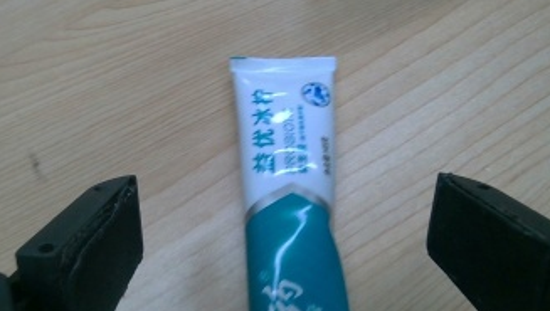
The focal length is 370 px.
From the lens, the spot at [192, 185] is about 0.150 m away.
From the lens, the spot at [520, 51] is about 0.175 m away.
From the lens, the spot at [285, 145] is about 0.139 m away.
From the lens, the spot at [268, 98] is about 0.150 m away.
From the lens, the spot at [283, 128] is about 0.143 m away.
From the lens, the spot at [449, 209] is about 0.093 m away.
